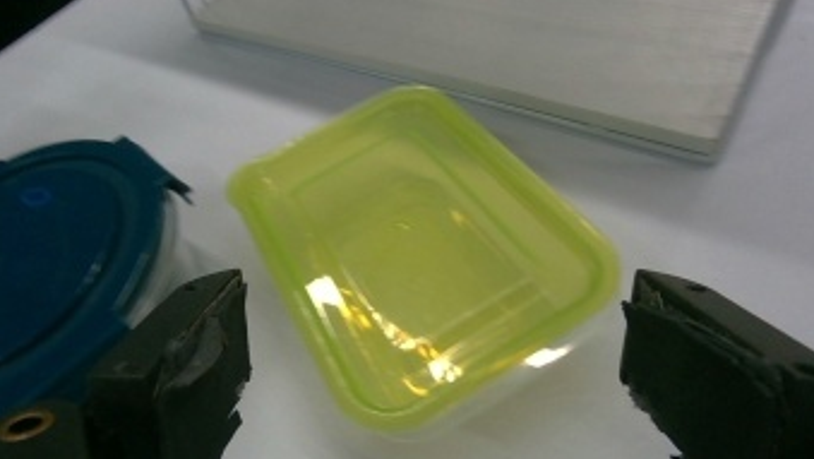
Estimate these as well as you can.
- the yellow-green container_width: 11 centimetres
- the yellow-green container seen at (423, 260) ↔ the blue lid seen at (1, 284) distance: 17 centimetres
